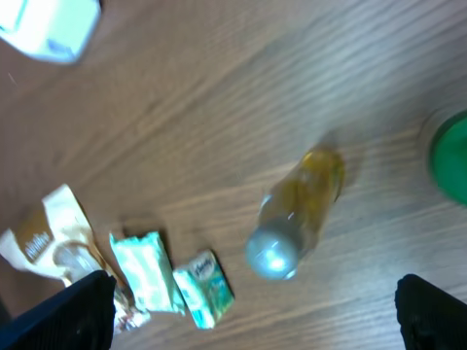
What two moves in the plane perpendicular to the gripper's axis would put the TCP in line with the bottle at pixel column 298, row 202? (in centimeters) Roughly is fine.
It's 2cm to the right and 3cm down.

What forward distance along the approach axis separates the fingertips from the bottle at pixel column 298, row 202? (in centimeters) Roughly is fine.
Still 11cm.

